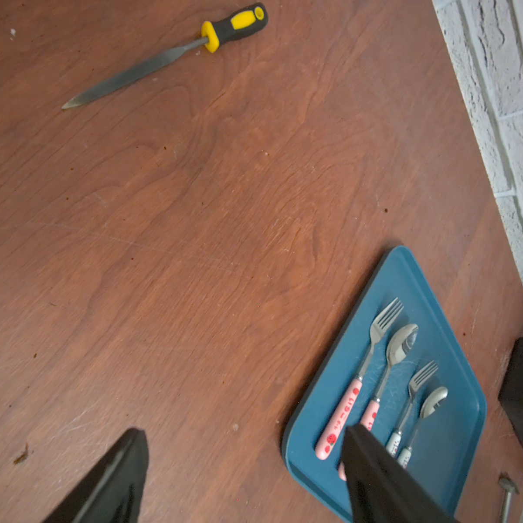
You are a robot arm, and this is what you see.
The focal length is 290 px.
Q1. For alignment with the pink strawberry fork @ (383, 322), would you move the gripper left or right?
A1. right

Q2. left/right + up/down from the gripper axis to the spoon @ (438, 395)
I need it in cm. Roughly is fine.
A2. right: 26; down: 24

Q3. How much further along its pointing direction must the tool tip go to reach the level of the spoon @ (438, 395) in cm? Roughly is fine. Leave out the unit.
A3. 22

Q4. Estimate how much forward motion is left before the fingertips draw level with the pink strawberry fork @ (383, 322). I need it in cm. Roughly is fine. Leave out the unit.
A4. 22

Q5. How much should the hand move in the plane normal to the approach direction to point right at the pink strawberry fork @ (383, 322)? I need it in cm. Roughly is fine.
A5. right: 16; down: 12

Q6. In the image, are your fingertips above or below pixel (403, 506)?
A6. above

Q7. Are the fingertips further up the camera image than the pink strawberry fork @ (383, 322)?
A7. no

